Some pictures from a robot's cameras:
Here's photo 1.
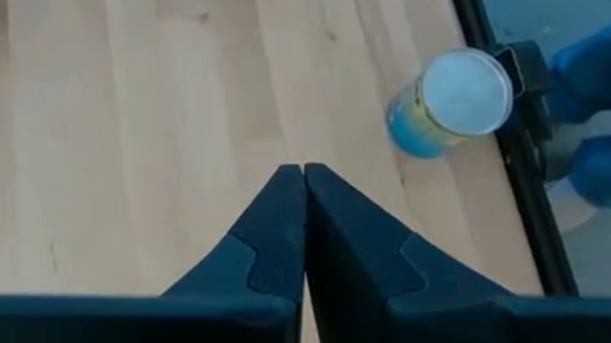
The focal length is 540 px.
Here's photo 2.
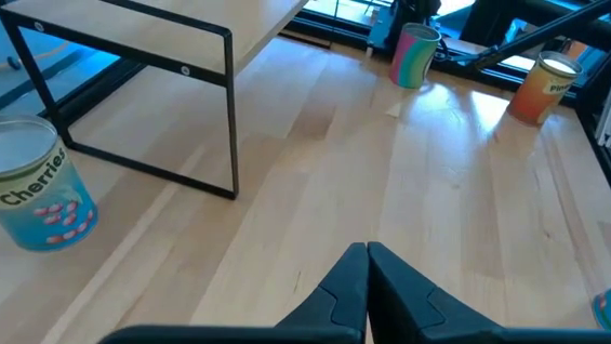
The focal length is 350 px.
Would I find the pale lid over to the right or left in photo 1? Right
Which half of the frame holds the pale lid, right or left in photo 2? Left
